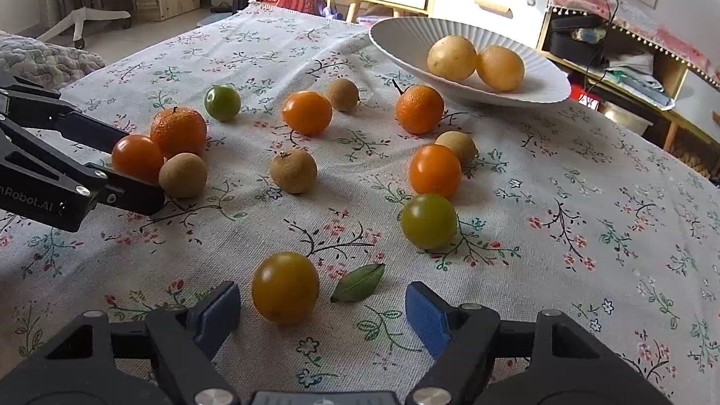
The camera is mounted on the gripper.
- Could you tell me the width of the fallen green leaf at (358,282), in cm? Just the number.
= 1.4
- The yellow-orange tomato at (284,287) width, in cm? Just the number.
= 2.8
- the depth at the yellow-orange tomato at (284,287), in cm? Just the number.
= 14.0
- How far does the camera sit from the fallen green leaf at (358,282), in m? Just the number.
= 0.166
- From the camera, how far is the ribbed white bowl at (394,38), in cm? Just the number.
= 35.2
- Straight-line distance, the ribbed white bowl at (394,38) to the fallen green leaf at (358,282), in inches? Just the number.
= 11.2
